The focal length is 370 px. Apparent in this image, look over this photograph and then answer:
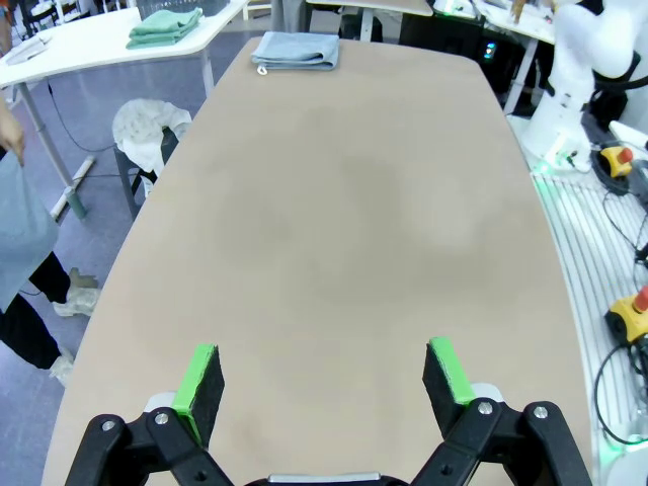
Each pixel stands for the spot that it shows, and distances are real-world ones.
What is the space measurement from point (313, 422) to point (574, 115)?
0.85m

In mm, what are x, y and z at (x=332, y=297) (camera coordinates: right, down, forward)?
(11, 53, 408)

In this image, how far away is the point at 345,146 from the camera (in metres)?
0.57

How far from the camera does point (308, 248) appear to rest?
44.7 cm

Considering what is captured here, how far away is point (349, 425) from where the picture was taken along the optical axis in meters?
0.33

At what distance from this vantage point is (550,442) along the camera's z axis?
72 millimetres

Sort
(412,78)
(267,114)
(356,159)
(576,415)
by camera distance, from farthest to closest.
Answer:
(412,78) > (267,114) > (356,159) > (576,415)

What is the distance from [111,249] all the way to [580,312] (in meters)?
1.75

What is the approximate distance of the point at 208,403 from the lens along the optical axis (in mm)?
111

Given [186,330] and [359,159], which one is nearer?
[186,330]

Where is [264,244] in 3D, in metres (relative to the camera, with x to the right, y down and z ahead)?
(-0.071, -0.007, 0.449)

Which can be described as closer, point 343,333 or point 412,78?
point 343,333

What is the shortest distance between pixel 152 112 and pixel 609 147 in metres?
1.61

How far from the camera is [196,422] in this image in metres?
0.10

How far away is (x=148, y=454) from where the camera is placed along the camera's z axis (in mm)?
84

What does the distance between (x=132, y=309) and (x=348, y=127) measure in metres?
0.44

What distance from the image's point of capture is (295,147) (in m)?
0.56
